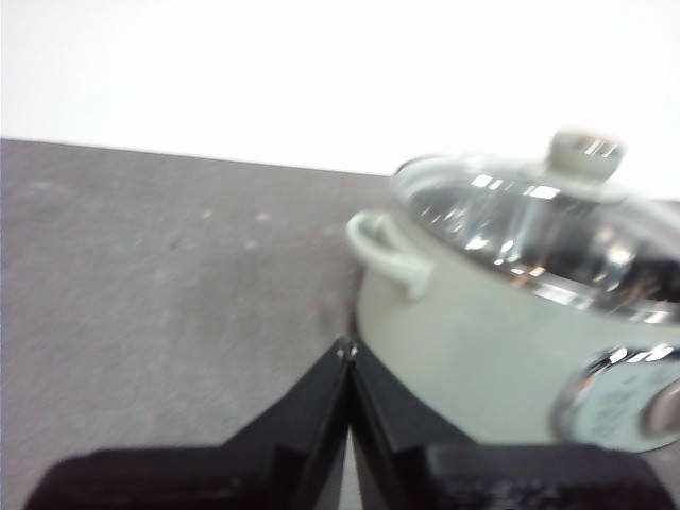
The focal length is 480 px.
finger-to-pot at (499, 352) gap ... 16.4cm
